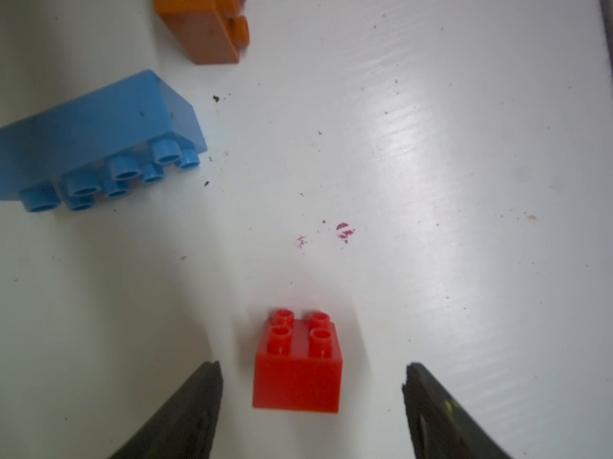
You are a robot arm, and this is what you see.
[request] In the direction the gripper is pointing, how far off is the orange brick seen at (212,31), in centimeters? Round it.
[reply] approx. 5cm
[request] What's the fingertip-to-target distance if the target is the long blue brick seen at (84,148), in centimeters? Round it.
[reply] approx. 11cm
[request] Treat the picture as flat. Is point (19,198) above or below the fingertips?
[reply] above
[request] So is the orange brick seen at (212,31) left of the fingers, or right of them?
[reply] left
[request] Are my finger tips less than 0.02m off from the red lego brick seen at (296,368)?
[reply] yes
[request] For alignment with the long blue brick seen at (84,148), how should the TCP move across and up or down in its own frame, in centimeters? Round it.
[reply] 7cm to the left / 7cm up
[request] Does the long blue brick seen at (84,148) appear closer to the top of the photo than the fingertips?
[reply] yes
